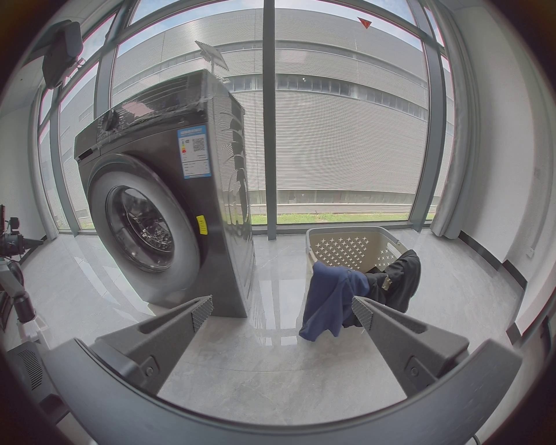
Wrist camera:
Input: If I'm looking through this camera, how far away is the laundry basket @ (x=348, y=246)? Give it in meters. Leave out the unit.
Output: 0.637
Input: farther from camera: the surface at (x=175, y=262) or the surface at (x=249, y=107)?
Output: surface at (x=249, y=107)
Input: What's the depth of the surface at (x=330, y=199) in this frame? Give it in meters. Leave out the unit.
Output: 1.191
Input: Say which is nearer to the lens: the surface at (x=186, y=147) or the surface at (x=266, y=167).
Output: surface at (x=186, y=147)
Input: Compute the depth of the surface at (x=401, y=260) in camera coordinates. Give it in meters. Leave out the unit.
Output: 0.392
